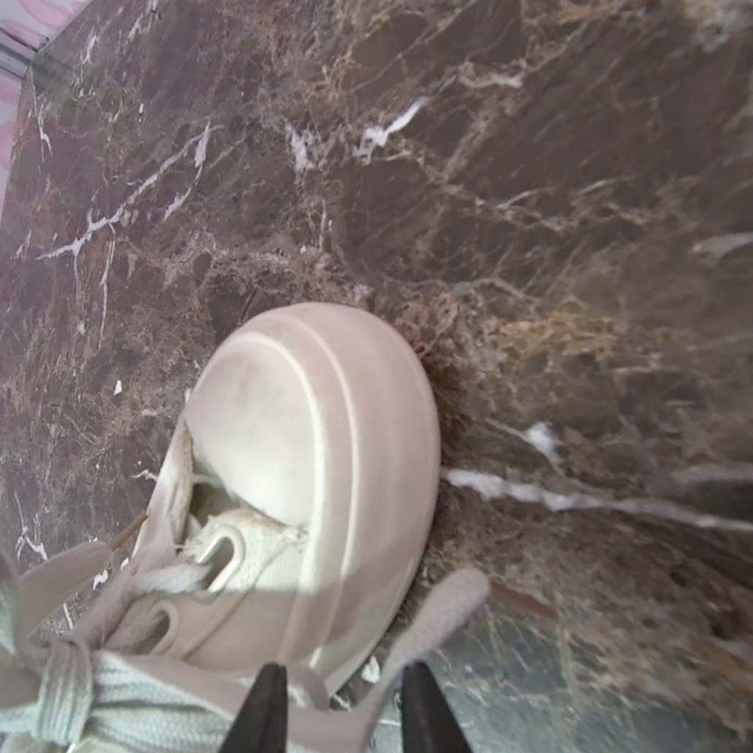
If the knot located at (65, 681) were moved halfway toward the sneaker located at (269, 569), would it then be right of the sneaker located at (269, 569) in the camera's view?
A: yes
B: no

B

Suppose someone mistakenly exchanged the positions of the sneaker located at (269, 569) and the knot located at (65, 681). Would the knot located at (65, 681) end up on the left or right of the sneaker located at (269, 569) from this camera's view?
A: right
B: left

A

